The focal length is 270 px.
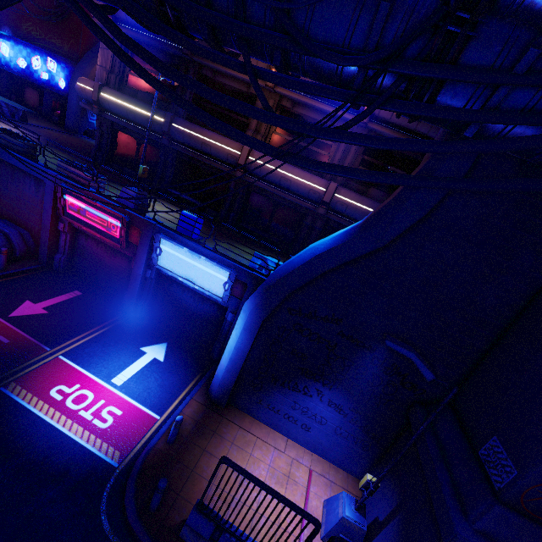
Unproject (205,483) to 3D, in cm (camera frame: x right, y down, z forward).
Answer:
(-188, 610, 776)

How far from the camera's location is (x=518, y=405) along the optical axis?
591 centimetres

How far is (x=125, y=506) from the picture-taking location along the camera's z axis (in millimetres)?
6660

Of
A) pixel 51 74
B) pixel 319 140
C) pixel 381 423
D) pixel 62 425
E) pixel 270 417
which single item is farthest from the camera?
pixel 51 74

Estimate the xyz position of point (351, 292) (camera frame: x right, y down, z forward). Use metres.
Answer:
(2.41, 0.65, 8.16)

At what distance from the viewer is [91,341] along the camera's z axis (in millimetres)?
10844

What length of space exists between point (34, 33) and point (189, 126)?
25.0 metres

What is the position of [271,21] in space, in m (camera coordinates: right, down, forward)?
(0.01, -4.20, 4.57)

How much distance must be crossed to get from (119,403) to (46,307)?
5852 millimetres

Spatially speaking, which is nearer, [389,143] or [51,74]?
[389,143]

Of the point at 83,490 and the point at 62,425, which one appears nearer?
the point at 83,490

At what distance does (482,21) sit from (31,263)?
17849 millimetres

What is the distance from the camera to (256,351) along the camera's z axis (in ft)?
31.4

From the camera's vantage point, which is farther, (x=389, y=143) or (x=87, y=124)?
(x=87, y=124)

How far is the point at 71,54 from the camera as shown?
989 inches

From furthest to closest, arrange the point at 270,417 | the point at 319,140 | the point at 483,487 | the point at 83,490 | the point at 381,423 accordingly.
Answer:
the point at 319,140, the point at 270,417, the point at 381,423, the point at 83,490, the point at 483,487

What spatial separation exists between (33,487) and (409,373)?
10285mm

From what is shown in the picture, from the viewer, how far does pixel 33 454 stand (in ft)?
23.1

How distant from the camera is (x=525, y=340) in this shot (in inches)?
257

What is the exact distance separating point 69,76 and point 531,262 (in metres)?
35.6

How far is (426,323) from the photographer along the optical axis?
779 cm

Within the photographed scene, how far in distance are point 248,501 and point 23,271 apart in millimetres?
13776

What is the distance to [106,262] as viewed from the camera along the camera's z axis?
1366 cm
